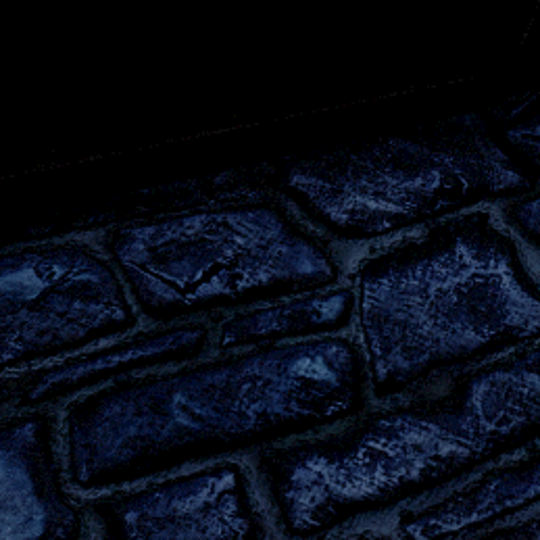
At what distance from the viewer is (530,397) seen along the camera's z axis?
2415 mm

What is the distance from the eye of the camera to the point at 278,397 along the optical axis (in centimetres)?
235

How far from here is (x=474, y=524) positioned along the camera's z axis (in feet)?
7.01

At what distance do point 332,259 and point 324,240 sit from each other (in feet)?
0.31

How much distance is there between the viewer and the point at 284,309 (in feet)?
8.37

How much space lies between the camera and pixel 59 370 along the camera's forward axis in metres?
2.35

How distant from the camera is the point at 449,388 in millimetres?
2411

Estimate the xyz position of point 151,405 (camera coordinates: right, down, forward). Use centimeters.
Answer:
(-39, 47, 230)

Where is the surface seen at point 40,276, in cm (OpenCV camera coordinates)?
(-81, 4, 256)

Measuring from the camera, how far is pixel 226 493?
2.15 meters

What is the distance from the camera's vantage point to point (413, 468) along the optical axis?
223 centimetres

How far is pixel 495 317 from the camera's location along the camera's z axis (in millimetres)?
2600

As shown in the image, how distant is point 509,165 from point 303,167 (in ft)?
3.21

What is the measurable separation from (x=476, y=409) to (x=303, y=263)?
0.88 meters

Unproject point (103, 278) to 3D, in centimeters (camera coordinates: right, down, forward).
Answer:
(-60, 4, 257)
